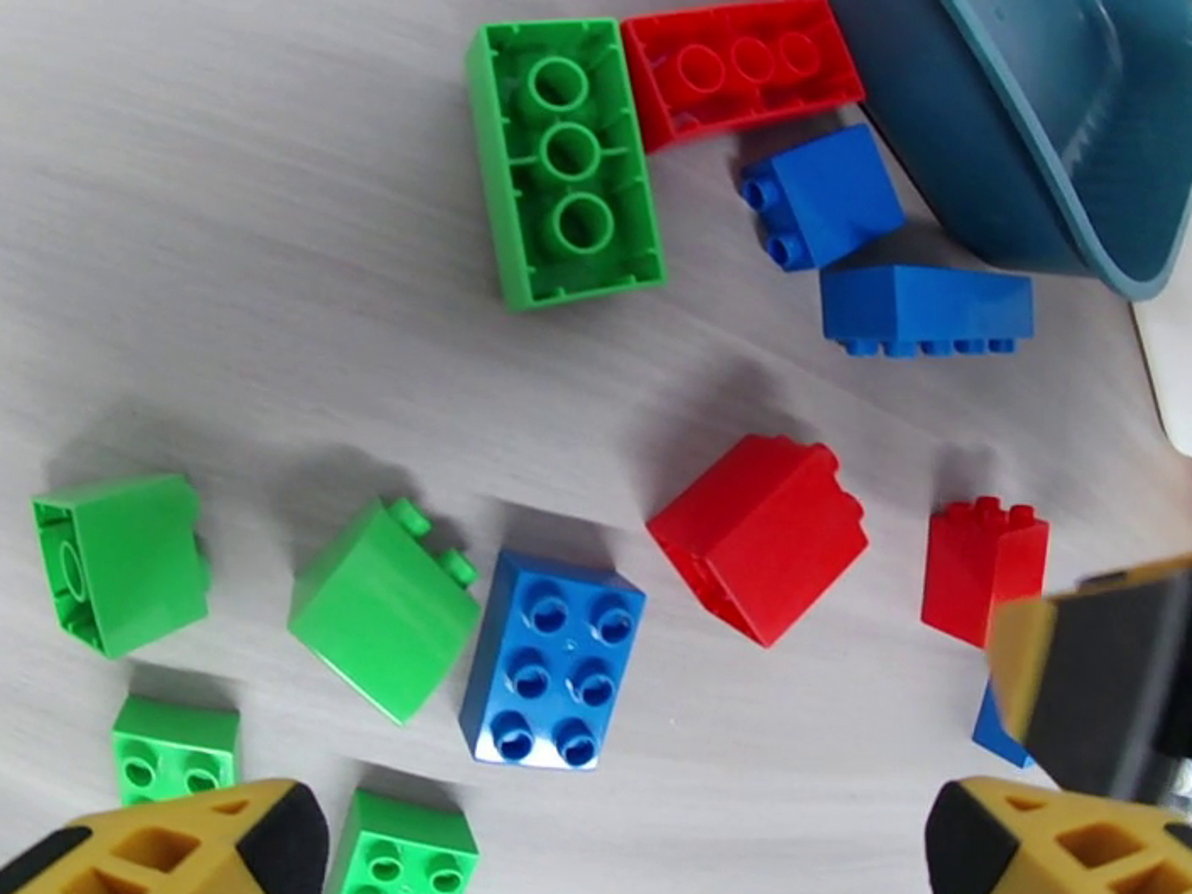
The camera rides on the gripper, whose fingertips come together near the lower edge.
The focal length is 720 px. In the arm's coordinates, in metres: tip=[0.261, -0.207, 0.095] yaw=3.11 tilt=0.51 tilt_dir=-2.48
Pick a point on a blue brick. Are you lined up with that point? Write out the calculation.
Blue brick: pixel (560, 622)
Where the gripper would land: (485, 674)
Gap right in the picture ≈ 0.017 m
Gap up in the picture ≈ 0.011 m
Picture right, in the arm's axes = (cos(yaw), sin(yaw)) = (cos(3.11), sin(3.11)) = (-1.000, 0.032)
Picture up, in the arm's axes = (-sin(yaw), cos(yaw)) = (-0.032, -1.000)
Move = gap right * picture right + gap up * picture up = 0.017 * (-1.000, 0.032) + 0.011 * (-0.032, -1.000) = (-0.017, -0.010) m
New position = tip + move = (0.261, -0.207) + (-0.017, -0.010) = (0.244, -0.217) m
Distance to move = sqrt((-0.017)^2 + (-0.010)^2) = 0.01972 m
Lined up (within 0.02 m)? 0.01972 < 0.02, so yes
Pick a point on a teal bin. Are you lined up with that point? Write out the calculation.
Teal bin: pixel (1057, 134)
Where the gripper would land: (485, 674)
Gap right in the picture ≈ 0.242 m
Gap up in the picture ≈ 0.184 m
Picture right, in the arm's axes = (cos(yaw), sin(yaw)) = (cos(3.11), sin(3.11)) = (-1.000, 0.032)
Picture up, in the arm's axes = (-sin(yaw), cos(yaw)) = (-0.032, -1.000)
Move = gap right * picture right + gap up * picture up = 0.242 * (-1.000, 0.032) + 0.184 * (-0.032, -1.000) = (-0.248, -0.176) m
New position = tip + move = (0.261, -0.207) + (-0.248, -0.176) = (0.013, -0.383) m
Distance to move = sqrt((-0.248)^2 + (-0.176)^2) = 0.304 m
Lined up (within 0.02 m)? 0.304 >= 0.02, so no
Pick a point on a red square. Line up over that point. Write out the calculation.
Red square: pixel (761, 533)
Where the gripper would land: (485, 674)
Gap right in the picture ≈ 0.061 m
Gap up in the picture ≈ 0.030 m
Picture right, in the arm's axes = (cos(yaw), sin(yaw)) = (cos(3.11), sin(3.11)) = (-1.000, 0.032)
Picture up, in the arm's axes = (-sin(yaw), cos(yaw)) = (-0.032, -1.000)
Move = gap right * picture right + gap up * picture up = 0.061 * (-1.000, 0.032) + 0.030 * (-0.032, -1.000) = (-0.062, -0.028) m
New position = tip + move = (0.261, -0.207) + (-0.062, -0.028) = (0.199, -0.235) m
Distance to move = sqrt((-0.062)^2 + (-0.028)^2) = 0.068 m
Already lined up (within 0.02 m)? 0.068 >= 0.02, so no
